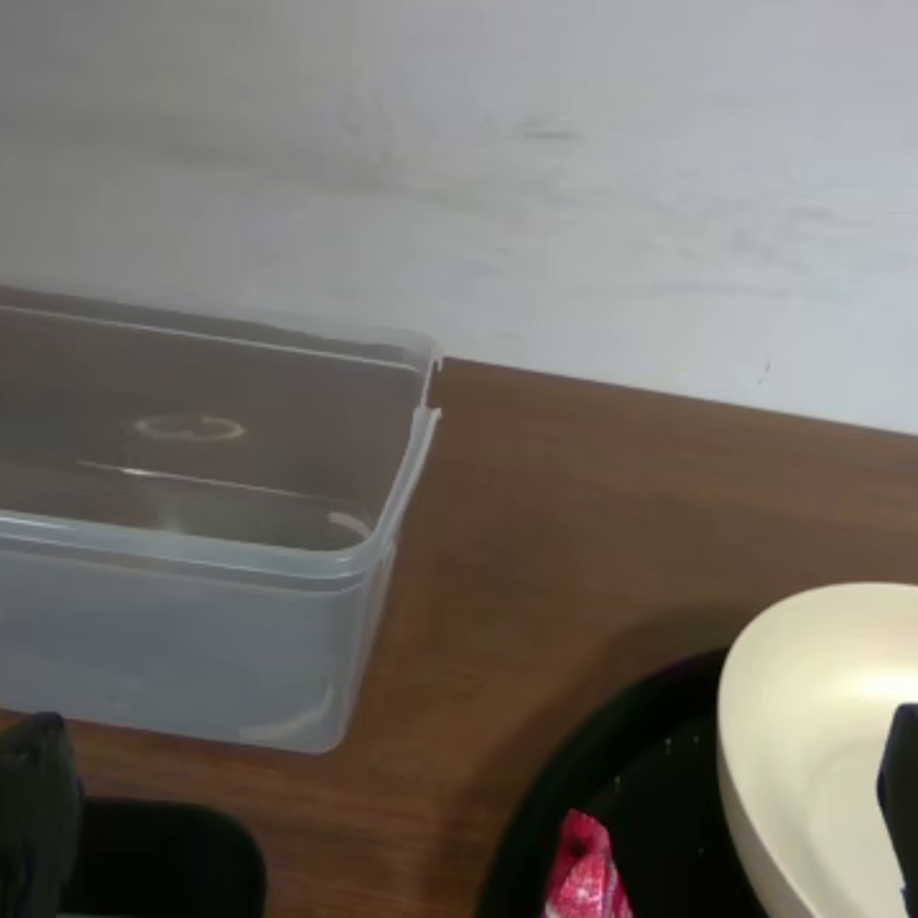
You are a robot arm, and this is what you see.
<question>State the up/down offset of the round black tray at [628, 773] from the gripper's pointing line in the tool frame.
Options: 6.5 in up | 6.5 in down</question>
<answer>6.5 in down</answer>
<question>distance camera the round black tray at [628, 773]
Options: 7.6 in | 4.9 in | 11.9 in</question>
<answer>11.9 in</answer>
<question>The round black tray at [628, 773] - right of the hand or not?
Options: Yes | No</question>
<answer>Yes</answer>
